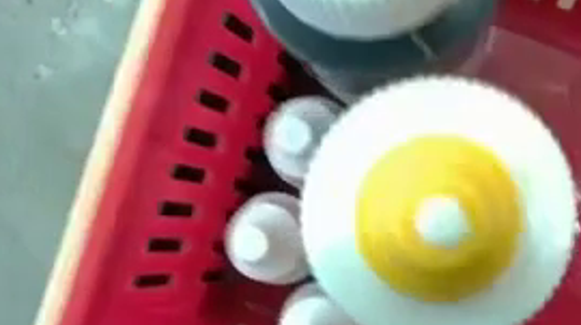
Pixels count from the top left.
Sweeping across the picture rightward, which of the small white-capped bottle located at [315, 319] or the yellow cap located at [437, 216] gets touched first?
the small white-capped bottle

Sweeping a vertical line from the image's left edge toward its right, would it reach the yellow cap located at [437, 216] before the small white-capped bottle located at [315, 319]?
no

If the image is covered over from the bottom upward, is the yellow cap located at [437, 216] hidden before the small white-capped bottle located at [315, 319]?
no

